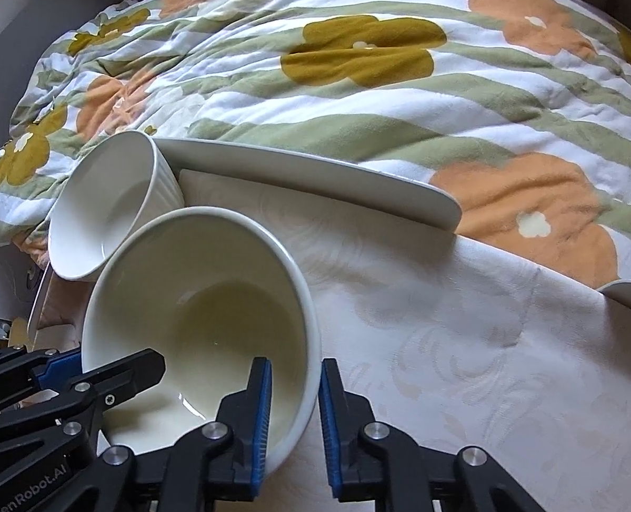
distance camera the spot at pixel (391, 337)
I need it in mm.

About 155 mm

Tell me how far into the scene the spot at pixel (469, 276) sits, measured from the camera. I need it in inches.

About 6.0 in

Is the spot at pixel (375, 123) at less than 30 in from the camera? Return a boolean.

True

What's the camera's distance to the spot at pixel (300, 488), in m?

About 0.138 m

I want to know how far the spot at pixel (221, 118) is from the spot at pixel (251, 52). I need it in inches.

About 6.7 in

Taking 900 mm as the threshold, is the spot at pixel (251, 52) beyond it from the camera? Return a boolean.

False

